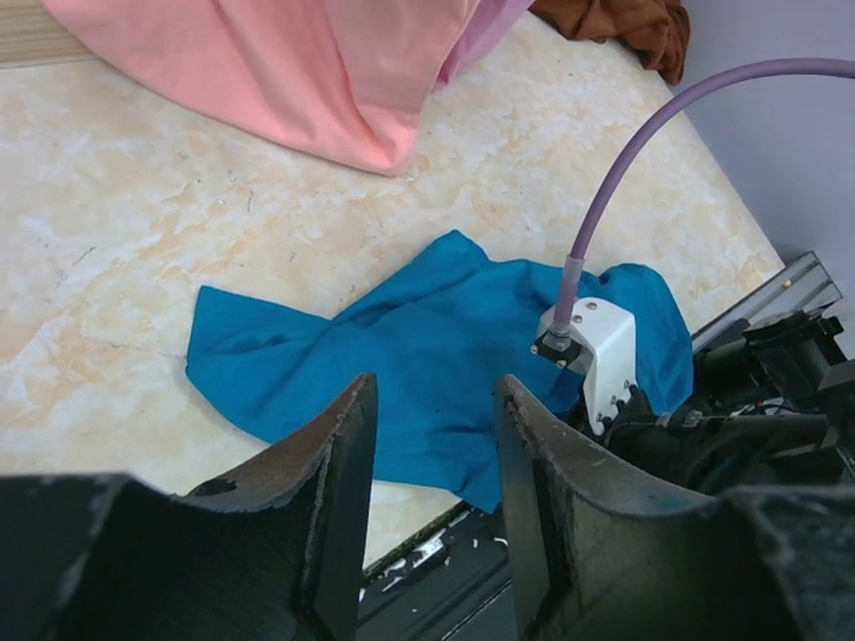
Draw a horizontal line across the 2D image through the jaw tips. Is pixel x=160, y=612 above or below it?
Below
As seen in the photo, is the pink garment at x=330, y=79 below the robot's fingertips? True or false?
False
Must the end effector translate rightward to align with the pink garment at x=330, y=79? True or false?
False
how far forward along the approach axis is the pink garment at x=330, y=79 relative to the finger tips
34.9 cm
